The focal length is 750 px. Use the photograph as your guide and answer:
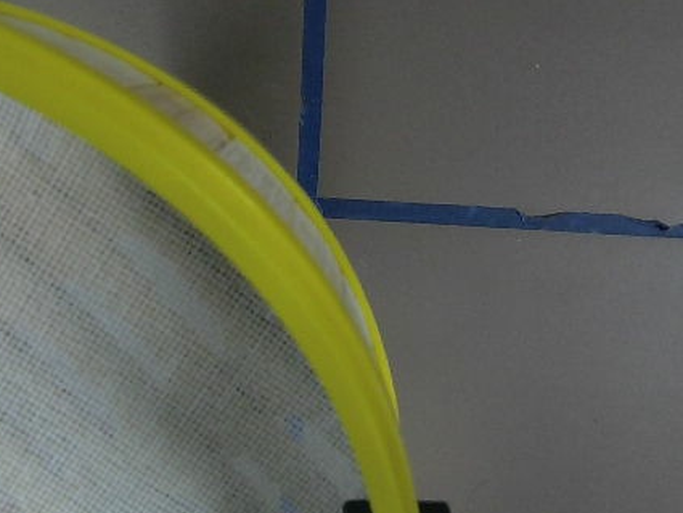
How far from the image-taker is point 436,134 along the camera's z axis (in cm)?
35.4

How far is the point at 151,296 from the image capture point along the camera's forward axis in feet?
0.469

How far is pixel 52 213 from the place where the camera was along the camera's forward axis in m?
0.139

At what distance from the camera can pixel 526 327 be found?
1.250ft

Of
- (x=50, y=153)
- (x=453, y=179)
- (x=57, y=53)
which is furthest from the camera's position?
(x=453, y=179)

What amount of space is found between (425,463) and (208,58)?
0.236m

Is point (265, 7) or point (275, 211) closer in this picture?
point (275, 211)

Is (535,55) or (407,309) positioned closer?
(535,55)

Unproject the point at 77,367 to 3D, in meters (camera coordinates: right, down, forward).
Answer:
(-0.053, 0.022, 0.150)

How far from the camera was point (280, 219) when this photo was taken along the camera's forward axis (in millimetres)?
113

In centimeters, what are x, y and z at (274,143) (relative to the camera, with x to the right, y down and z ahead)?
(-3.2, -5.3, 35.5)

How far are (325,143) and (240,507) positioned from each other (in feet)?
0.741

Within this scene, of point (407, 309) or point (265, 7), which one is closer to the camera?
point (265, 7)

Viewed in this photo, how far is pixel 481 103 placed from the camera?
0.351m

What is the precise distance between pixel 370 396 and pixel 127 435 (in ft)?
0.205

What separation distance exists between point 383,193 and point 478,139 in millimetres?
51

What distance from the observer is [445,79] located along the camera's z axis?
0.348 metres

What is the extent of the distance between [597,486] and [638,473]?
2.3cm

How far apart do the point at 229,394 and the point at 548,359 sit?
0.892 ft

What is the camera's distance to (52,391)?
0.151m

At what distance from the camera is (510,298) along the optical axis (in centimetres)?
37.7

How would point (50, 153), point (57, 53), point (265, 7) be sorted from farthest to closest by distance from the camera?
point (265, 7)
point (50, 153)
point (57, 53)

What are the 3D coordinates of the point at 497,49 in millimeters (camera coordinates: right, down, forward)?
(71, -94, 344)
